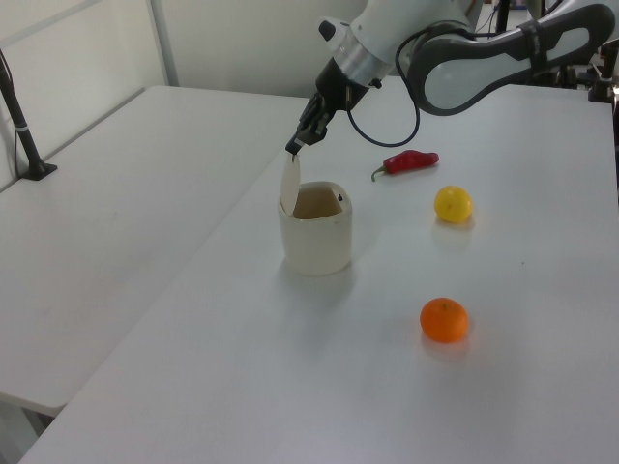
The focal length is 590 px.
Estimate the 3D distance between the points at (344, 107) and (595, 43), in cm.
34.9
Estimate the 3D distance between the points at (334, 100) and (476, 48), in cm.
23.0
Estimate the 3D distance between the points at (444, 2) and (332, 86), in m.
0.195
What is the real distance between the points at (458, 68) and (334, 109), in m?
0.218
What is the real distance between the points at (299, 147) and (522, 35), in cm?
39.0
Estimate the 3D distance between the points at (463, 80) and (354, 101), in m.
0.196
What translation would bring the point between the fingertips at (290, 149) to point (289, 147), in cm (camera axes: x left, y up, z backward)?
0.1, 0.1, 1.6
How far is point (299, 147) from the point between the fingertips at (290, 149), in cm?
2.6
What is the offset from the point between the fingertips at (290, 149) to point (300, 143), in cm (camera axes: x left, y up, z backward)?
-1.7, 0.6, 2.6
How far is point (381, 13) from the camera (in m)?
0.802
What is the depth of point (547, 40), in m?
0.731
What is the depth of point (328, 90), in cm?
88.7
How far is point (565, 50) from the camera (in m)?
0.739
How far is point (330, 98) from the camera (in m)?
0.891
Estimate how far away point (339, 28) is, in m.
0.861
